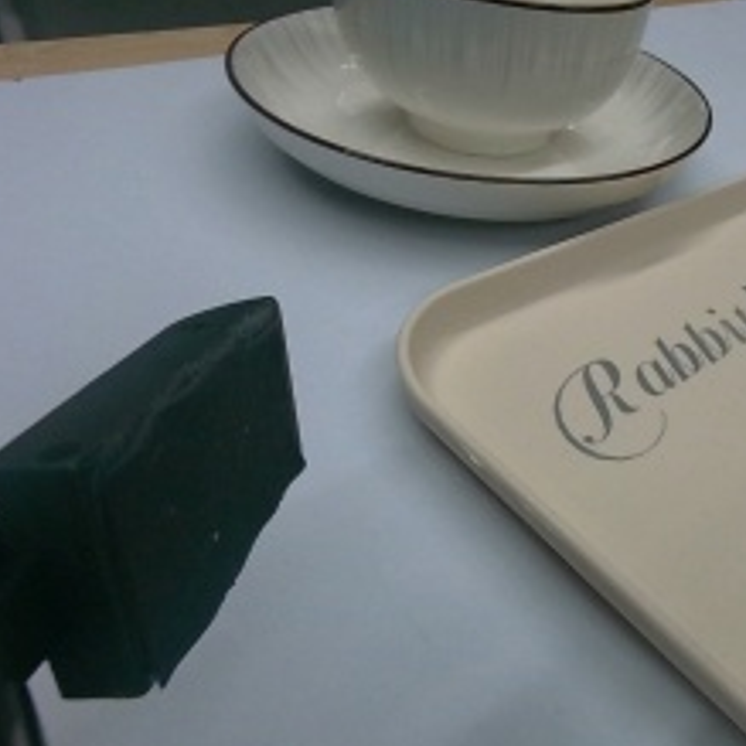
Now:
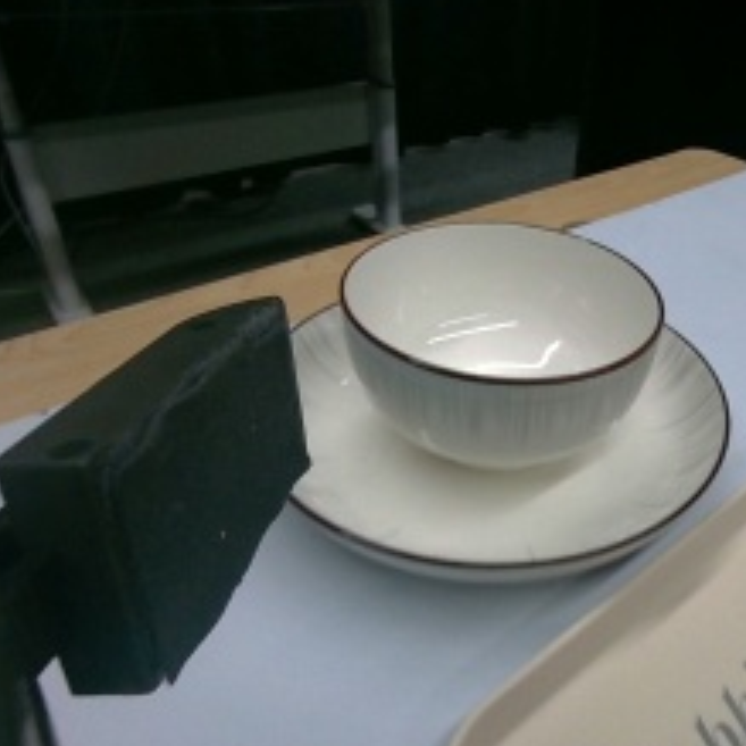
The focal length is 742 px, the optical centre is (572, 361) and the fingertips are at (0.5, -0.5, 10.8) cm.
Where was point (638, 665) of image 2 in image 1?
[604, 299]
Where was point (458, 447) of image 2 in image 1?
[441, 97]
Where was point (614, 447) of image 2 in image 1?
[595, 153]
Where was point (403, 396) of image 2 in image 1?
[386, 25]
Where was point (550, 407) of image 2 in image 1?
[534, 38]
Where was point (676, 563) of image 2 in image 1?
[648, 230]
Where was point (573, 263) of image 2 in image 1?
out of view
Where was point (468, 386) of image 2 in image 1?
[453, 3]
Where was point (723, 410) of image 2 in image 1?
[704, 104]
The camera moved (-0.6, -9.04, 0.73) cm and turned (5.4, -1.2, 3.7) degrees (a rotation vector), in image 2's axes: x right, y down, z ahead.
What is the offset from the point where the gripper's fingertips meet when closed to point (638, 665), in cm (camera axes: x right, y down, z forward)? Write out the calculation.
In image 1: (604, 299)
Lens distortion: small
Corrected for the turn = (604, 299) rotated by (-5.4, 1.2, -3.7) degrees = (618, 367)
Shift in y = 367 - 665 = -298 px
Pixels from centre = 367 - 361 = 6 px
Depth = (focal length * move down - pixels from centre * move ahead) / shift = (742 * (-9.04) - 6 * 0.73) / (-298) = (-6707.68 - 4.38) / (-298) = -6712.06 / (-298) = 22.5 cm
Right of the camera = (x - centre x) * depth / focal length = (638 - 572) * 22.5 / 742 = 2.0 cm
Down from the camera = (y - centre y) * depth / focal length = (665 - 361) * 22.5 / 742 = 9.2 cm
Offset = (right, down, depth) - fingertips = (2.0, 9.2, 22.5) - (0.5, -0.5, 10.8) = (1.5, 9.7, 11.7) cm
If I closed now, would that point be between the fingertips? no
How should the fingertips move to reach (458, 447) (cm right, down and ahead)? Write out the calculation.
In image 1: (441, 97)
Lens distortion: small
Corrected for the turn = (441, 97) rotated by (-5.4, 1.2, -3.7) degrees = (446, 182)
Shift in y = 182 - 447 = -265 px
Pixels from centre = 182 - 361 = -179 px
Depth = (focal length * move down - pixels from centre * move ahead) / shift = (742 * (-9.04) - (-179) * 0.73) / (-265) = (-6707.68 - (-130.67)) / (-265) = -6577.01 / (-265) = 24.8 cm
Right of the camera = (x - centre x) * depth / focal length = (458 - 572) * 24.8 / 742 = -3.8 cm
Down from the camera = (y - centre y) * depth / focal length = (447 - 361) * 24.8 / 742 = 2.9 cm
Offset = (right, down, depth) - fingertips = (-3.8, 2.9, 24.8) - (0.5, -0.5, 10.8) = (-4.3, 3.4, 14.0) cm
If I closed now, would that point be between the fingertips? no
